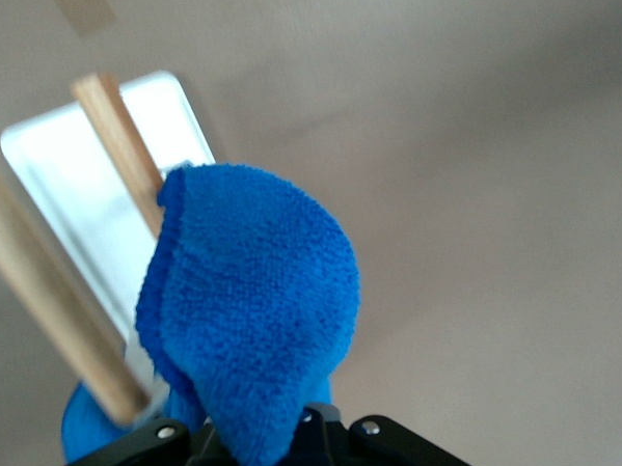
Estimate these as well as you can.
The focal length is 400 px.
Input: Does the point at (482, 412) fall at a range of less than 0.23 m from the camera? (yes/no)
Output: No
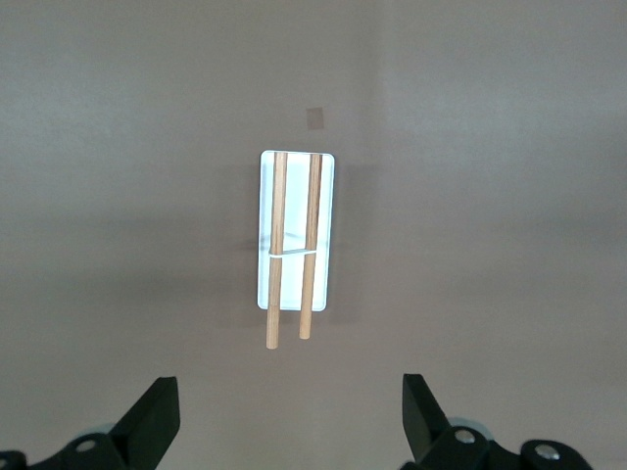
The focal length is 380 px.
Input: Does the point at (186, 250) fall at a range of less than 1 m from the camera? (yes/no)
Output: Yes
